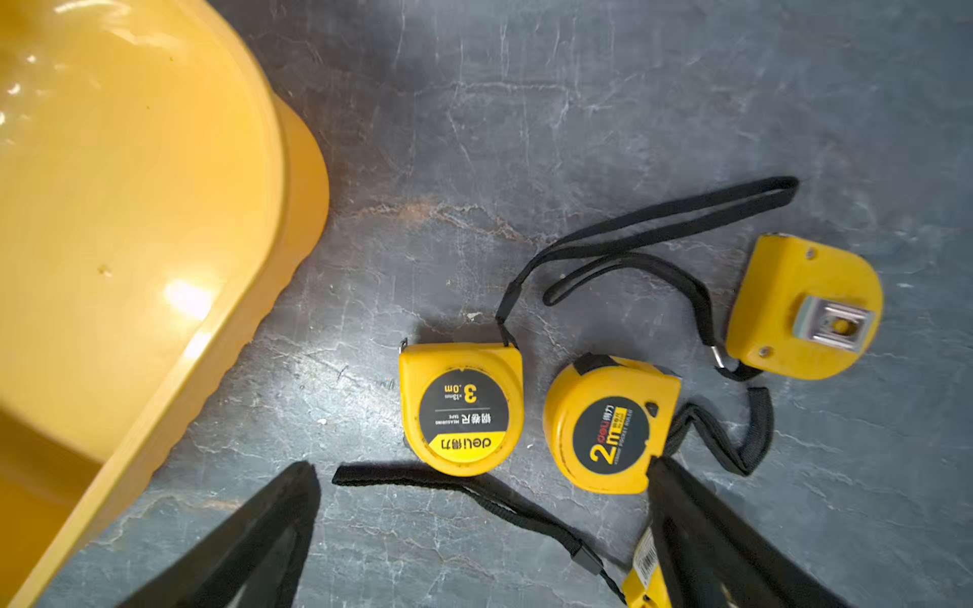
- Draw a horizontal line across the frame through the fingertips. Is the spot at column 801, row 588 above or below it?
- In the frame, the spot at column 801, row 588 is below the fingertips.
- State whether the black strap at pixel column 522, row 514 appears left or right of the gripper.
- The black strap at pixel column 522, row 514? right.
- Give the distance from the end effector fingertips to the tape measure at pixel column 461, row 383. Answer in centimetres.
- approx 5.4cm
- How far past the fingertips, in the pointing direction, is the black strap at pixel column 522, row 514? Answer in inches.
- Around 2.1in forward.
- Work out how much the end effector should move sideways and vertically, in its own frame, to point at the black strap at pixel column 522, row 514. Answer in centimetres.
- Go 2.2cm right and 9.3cm down.
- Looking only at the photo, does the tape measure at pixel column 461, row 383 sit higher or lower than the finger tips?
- The tape measure at pixel column 461, row 383 is higher in the photo.
